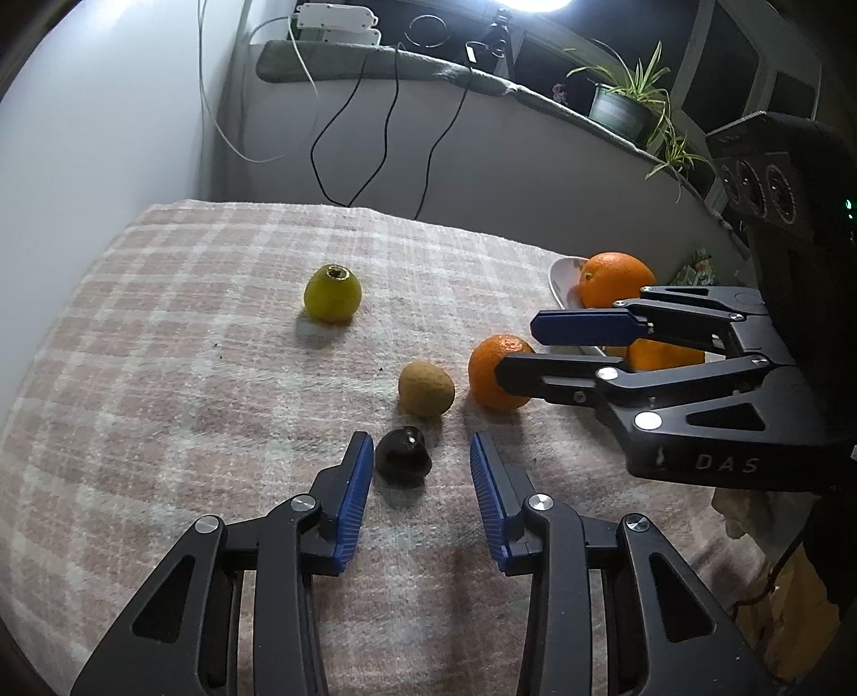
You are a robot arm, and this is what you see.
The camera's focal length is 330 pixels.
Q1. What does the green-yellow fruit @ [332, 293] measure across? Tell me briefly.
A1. It measures about 0.033 m.

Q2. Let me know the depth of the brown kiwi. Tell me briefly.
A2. It's about 0.150 m away.

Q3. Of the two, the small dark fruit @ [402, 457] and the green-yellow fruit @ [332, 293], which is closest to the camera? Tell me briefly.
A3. The small dark fruit is closer.

